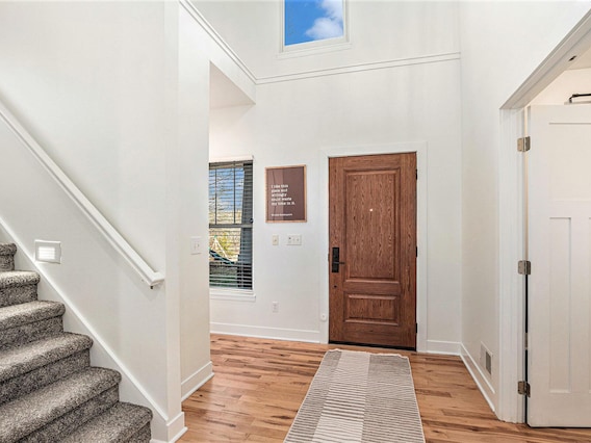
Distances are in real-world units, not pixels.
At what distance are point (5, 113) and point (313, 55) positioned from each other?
2948 millimetres

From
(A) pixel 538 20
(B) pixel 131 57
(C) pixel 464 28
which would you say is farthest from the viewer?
(C) pixel 464 28

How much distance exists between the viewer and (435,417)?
218 centimetres

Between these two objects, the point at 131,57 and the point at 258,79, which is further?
the point at 258,79

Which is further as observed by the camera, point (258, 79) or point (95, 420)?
point (258, 79)

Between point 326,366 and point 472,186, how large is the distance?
2115 mm

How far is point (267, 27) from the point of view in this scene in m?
3.92

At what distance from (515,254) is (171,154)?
2.34m

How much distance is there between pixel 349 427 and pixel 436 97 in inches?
124

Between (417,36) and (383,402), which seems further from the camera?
(417,36)

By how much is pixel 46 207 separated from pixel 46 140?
0.47 meters

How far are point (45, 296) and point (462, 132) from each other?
383 centimetres

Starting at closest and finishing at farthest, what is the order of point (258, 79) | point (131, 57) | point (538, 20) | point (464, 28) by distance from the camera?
point (538, 20)
point (131, 57)
point (464, 28)
point (258, 79)

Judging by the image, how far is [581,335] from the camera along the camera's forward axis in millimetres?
2015

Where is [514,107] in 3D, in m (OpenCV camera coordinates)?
(1.47, -0.77, 2.13)

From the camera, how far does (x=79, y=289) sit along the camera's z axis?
2.09 metres

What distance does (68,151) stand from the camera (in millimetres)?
2153

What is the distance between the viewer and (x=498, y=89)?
2.21 m

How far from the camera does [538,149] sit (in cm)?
205

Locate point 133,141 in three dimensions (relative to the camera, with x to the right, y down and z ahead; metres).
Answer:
(-1.02, -0.50, 2.01)

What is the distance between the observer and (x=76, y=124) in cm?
213

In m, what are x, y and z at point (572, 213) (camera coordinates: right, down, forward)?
(1.78, -0.05, 2.03)

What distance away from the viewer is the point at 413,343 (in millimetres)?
3372
